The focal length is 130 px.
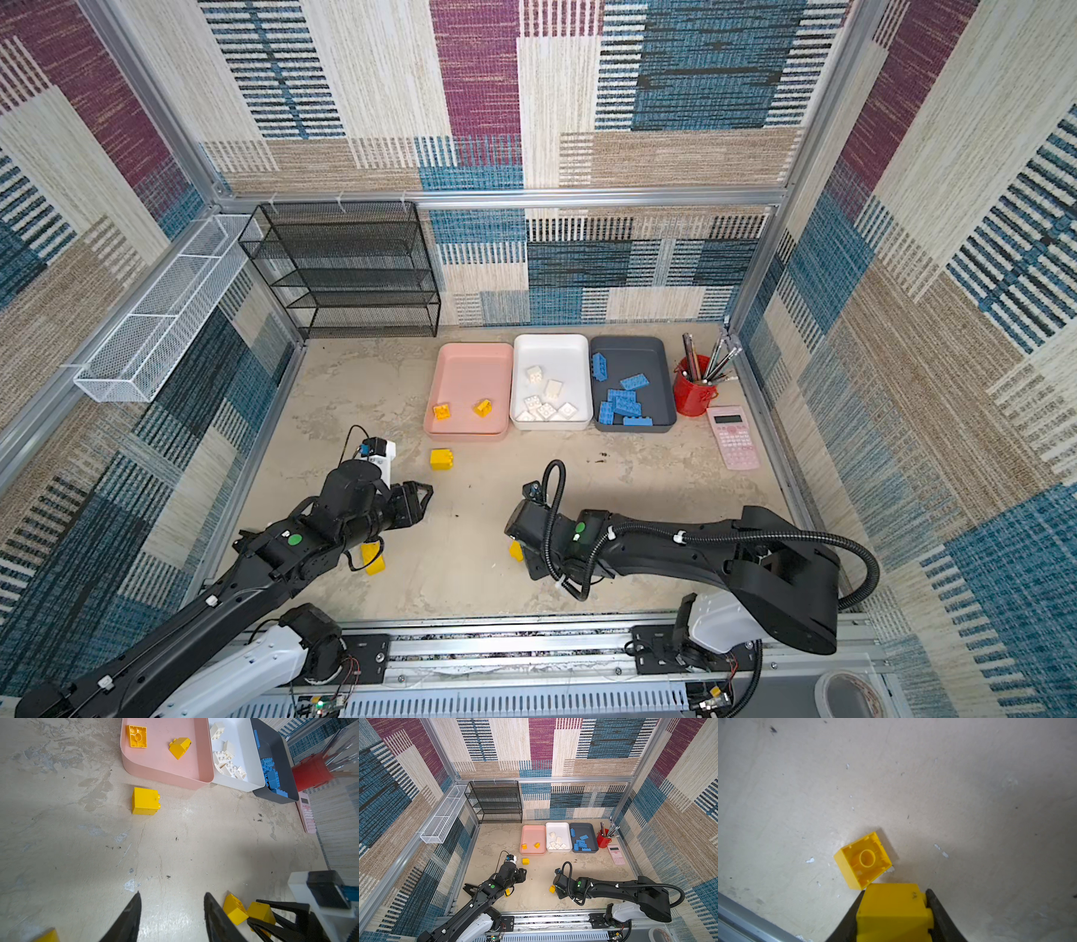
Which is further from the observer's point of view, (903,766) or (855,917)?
(903,766)

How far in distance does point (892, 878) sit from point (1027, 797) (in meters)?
0.127

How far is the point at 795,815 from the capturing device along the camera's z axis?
124 millimetres

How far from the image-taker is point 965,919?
111 millimetres

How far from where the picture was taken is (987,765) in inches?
3.98

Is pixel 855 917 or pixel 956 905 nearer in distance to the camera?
pixel 855 917

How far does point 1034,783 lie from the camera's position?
9.8 cm

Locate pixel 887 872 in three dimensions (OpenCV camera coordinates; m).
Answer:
(-0.008, 0.038, 0.117)

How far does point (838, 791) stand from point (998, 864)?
0.152 m

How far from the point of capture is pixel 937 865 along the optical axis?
11.1cm

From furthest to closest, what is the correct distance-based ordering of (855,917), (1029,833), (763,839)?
(763,839), (1029,833), (855,917)

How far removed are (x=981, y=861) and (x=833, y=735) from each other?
16.7cm

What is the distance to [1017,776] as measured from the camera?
99 millimetres

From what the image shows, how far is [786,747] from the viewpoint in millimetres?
121

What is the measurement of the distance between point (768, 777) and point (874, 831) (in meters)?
0.120

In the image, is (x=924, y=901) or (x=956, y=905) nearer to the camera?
(x=924, y=901)

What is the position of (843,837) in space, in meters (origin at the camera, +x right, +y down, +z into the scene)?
(-0.050, 0.008, 0.120)

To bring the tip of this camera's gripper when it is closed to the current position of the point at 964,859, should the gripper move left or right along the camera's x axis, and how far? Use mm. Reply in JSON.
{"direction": "right", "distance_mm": 60}

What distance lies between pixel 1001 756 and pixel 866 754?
11.0 centimetres

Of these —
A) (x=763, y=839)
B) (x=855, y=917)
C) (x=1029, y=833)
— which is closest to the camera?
(x=855, y=917)

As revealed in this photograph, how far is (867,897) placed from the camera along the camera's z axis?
0.261 feet

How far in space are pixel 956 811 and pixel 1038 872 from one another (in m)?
0.079

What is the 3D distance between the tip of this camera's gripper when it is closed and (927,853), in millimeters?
45

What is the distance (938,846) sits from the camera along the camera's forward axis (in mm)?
110

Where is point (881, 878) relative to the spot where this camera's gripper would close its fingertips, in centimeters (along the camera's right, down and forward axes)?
(-1.2, -0.6, 2.4)

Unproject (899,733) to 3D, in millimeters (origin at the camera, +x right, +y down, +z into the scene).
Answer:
(3, -76, 108)

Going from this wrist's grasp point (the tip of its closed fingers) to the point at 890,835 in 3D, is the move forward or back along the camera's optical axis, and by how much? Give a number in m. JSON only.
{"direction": "forward", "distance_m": 0.020}
